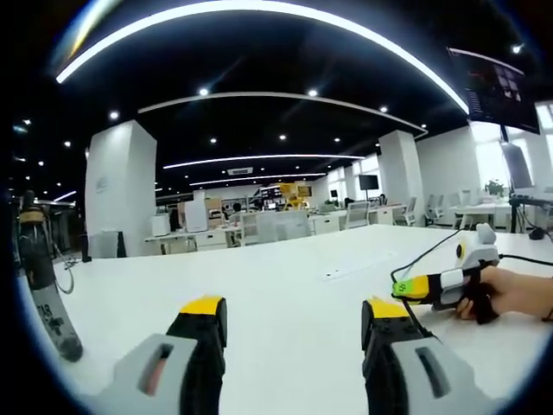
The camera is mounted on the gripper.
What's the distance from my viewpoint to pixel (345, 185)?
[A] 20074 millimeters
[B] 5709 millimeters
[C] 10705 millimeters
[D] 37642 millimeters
B

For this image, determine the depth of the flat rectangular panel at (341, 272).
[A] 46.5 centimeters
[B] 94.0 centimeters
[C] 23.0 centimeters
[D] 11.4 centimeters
A

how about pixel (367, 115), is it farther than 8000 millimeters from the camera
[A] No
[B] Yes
A

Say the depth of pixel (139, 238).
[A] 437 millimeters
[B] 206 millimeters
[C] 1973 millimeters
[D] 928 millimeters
C

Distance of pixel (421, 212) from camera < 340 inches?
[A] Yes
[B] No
A

